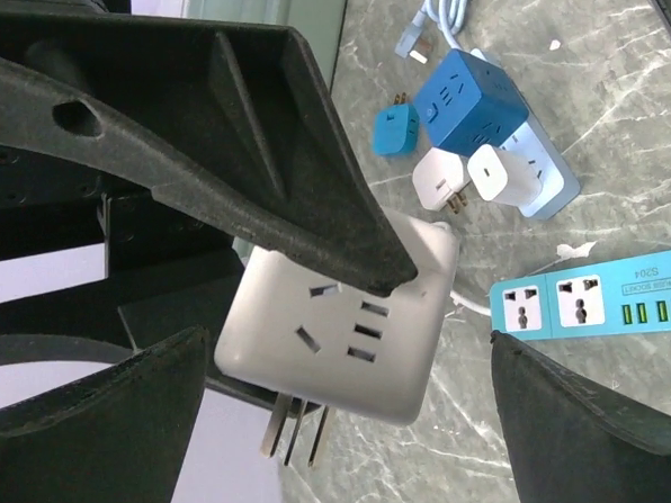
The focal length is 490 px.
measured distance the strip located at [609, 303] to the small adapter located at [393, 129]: 12.5 in
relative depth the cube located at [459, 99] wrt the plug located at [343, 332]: 9.6 in
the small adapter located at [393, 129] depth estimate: 21.6 in
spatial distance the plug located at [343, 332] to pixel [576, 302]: 10.5 in
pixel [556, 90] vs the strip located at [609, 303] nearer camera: the strip located at [609, 303]
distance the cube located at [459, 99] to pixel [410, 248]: 10.9 in
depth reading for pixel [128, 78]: 4.8 in
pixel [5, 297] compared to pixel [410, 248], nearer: pixel [410, 248]
